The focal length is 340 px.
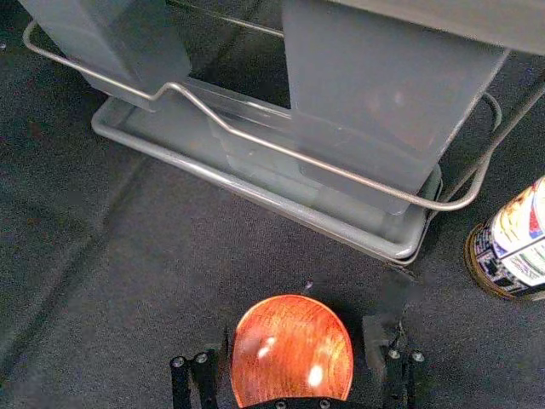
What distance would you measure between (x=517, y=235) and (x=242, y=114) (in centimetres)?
18.2

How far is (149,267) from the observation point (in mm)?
217

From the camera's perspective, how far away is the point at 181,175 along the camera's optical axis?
24.0 cm

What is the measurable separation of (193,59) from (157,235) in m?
0.155

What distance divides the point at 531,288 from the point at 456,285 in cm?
4.2

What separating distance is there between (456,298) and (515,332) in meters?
0.033

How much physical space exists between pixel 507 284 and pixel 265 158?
152 mm

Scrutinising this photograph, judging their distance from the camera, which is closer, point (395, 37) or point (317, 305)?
point (395, 37)

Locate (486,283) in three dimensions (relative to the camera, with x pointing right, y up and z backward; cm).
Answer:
(11.6, -4.2, -17.9)

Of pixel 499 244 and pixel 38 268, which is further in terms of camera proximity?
pixel 38 268

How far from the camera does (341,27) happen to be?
9.0cm

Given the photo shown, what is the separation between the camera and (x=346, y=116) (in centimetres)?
12.3

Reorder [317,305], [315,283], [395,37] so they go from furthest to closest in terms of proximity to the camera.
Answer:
[315,283]
[317,305]
[395,37]

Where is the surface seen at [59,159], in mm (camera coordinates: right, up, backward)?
(-164, 35, -257)

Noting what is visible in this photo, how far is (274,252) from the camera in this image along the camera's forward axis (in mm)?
212

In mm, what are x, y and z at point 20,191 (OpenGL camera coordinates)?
(-189, 10, -249)

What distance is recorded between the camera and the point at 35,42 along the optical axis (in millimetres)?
310

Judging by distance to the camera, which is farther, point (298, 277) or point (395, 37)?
point (298, 277)

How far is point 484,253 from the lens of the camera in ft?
0.559

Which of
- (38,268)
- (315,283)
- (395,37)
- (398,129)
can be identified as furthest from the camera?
(38,268)

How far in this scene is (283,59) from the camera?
10.57 inches

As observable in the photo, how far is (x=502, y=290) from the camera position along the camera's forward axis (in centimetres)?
17.1

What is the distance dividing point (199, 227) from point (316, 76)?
0.140 m
